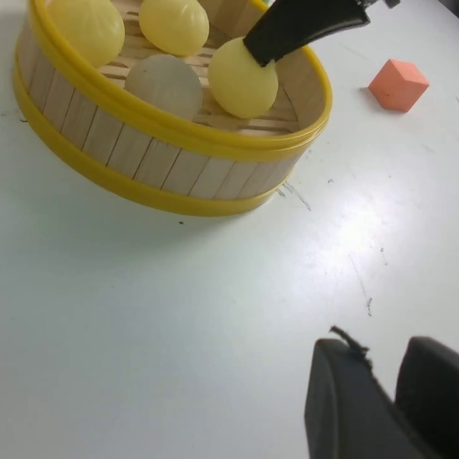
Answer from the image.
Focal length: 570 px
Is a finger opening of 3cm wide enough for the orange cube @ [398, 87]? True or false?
false
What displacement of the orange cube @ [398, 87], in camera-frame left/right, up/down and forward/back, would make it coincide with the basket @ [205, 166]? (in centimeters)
20.9cm to the left / 10.5cm down / 22.1cm back
